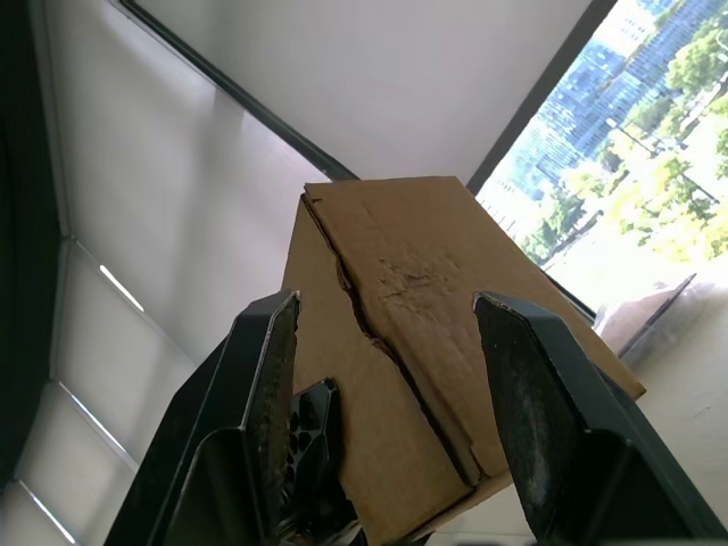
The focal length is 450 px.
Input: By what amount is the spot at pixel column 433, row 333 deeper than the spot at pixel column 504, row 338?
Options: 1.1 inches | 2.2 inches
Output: 1.1 inches
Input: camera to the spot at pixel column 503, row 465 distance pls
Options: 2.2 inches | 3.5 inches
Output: 3.5 inches
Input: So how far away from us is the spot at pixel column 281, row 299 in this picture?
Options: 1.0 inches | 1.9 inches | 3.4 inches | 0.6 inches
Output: 3.4 inches
